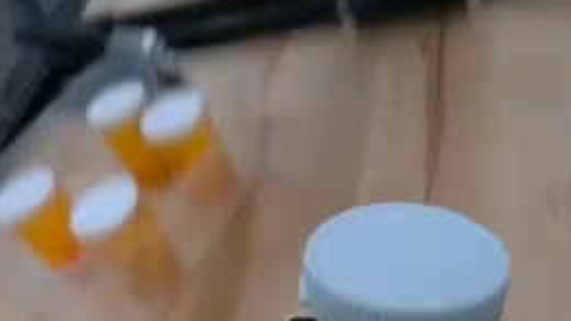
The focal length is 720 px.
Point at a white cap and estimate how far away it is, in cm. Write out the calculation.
Location: (406, 262)
Edges: (302, 280), (507, 280)
Span in pixels = 507 - 302 = 205 px
True span ~ 2.5 cm
Depth = focal length * true span / span in pixels = 720 * 2.5 / 205 = 8.8 cm
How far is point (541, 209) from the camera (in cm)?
41.9
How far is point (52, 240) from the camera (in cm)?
48.0
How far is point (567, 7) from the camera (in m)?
0.547
